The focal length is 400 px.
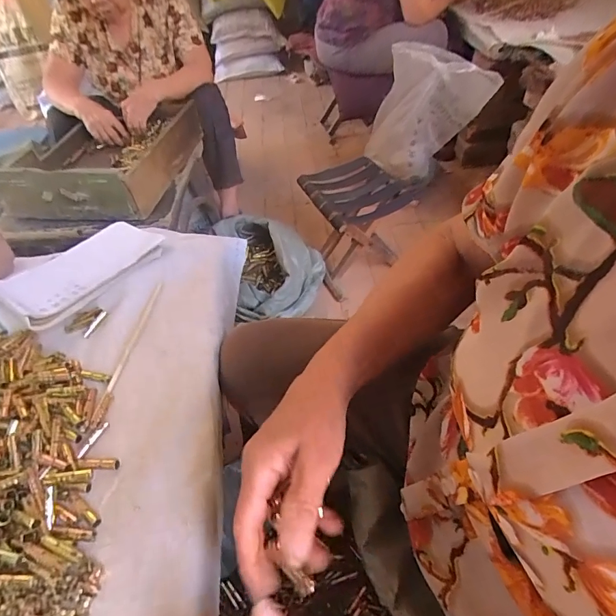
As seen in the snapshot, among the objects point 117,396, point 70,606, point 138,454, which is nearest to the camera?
point 70,606

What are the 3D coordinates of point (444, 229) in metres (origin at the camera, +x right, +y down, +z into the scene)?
(0.137, -0.079, 0.405)

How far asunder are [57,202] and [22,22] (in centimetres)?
186.4

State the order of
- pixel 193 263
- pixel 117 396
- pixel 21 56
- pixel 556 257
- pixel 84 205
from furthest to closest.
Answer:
pixel 21 56 → pixel 84 205 → pixel 193 263 → pixel 117 396 → pixel 556 257

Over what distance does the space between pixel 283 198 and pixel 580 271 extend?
5.590ft

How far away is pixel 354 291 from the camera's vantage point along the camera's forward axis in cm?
127.5

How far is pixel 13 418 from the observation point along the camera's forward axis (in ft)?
1.356

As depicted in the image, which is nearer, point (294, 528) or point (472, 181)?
point (294, 528)

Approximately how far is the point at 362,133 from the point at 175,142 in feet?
4.074

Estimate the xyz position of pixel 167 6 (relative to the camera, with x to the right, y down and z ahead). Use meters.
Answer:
(-0.412, -0.884, 1.180)

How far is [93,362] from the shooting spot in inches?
18.40

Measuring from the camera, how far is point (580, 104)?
0.715 ft

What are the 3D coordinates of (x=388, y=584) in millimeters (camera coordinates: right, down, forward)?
(79, 272, 396)

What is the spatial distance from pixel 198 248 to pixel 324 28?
153.6 centimetres

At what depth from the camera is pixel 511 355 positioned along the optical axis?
22.5 cm

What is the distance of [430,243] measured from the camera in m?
0.393

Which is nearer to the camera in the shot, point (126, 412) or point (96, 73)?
point (126, 412)

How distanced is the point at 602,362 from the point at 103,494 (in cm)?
39.3

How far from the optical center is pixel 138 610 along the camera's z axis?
0.986ft

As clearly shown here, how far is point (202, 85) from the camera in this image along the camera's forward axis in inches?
49.32

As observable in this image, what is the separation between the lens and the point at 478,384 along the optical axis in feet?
0.801

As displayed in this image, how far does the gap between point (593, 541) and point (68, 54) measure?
1548mm

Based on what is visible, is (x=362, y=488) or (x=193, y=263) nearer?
(x=362, y=488)
